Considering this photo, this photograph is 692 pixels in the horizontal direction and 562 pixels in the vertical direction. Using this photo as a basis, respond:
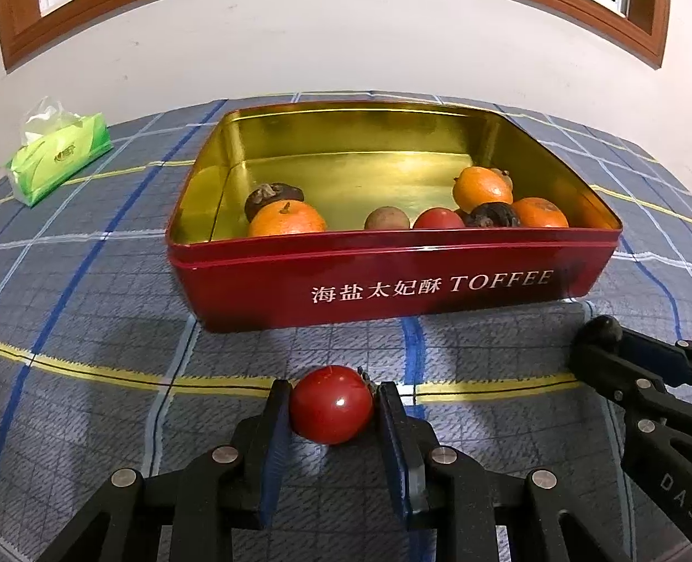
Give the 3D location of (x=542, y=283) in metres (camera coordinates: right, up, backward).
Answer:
(0.102, 0.000, -0.157)

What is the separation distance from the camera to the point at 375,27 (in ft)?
1.552

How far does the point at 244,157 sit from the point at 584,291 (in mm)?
270

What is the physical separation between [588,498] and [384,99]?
1.556ft

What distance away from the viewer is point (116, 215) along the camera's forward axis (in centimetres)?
22.4

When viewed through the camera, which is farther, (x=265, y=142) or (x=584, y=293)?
(x=265, y=142)

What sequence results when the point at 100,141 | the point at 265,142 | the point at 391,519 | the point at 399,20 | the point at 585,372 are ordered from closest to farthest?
the point at 391,519, the point at 585,372, the point at 265,142, the point at 100,141, the point at 399,20

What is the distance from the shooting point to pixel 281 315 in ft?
0.481

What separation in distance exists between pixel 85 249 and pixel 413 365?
0.766 feet

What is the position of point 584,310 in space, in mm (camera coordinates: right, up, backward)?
(139, -15, -162)

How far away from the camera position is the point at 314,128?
258 mm

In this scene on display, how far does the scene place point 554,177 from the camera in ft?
0.667

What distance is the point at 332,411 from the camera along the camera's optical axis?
10.1 cm

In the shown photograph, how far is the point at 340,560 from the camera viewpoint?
0.085 m

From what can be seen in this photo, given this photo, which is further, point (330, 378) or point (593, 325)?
point (593, 325)

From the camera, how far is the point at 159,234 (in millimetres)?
204

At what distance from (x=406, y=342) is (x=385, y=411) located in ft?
0.180

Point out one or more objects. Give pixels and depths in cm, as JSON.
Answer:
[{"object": "red tomato", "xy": [332, 413], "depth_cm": 10.1}, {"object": "green tissue pack", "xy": [56, 158], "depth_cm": 26.0}, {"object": "bench", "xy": [53, 314], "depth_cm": 15.3}, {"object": "red TOFFEE tin", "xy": [386, 286], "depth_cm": 14.2}]
